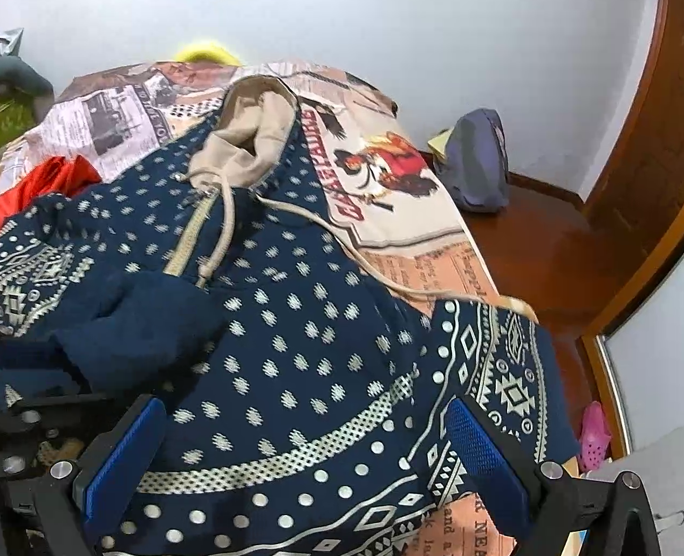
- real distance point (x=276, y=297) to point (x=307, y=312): 2.7 cm
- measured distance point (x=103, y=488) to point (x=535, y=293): 130.4 cm
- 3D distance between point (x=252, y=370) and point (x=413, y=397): 11.2 cm
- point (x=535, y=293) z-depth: 109.3 cm
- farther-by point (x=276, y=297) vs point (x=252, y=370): 4.0 cm
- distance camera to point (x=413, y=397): 21.1 cm
